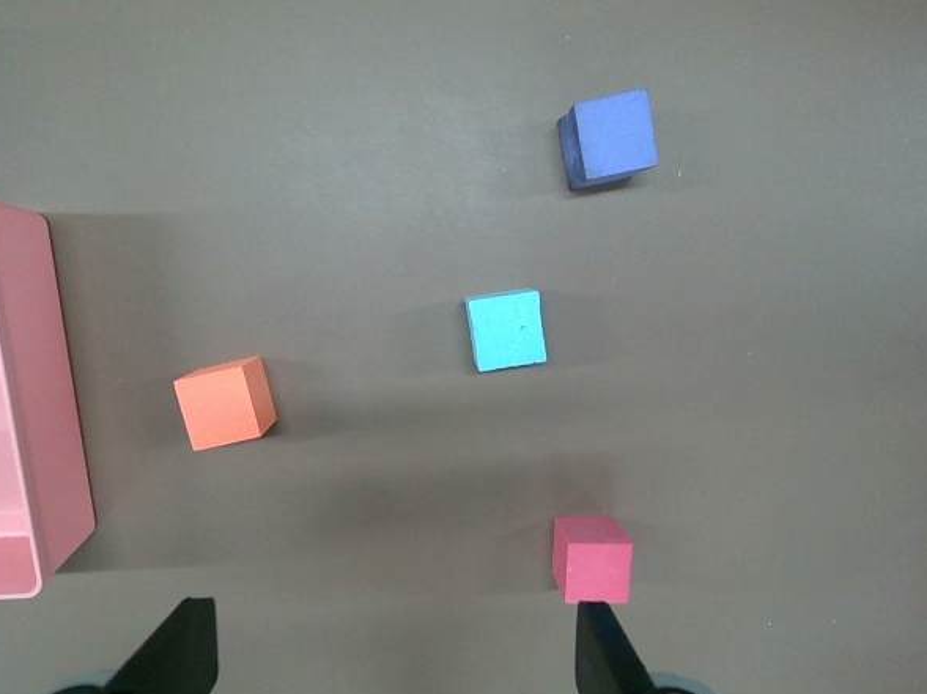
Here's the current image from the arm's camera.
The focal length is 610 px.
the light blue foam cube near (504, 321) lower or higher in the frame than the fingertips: higher
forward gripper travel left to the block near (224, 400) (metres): 0.347
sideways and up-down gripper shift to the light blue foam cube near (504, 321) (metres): 0.064 to the right, 0.084 up
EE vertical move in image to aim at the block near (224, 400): up
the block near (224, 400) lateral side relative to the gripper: left
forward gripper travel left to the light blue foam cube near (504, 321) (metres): 0.345
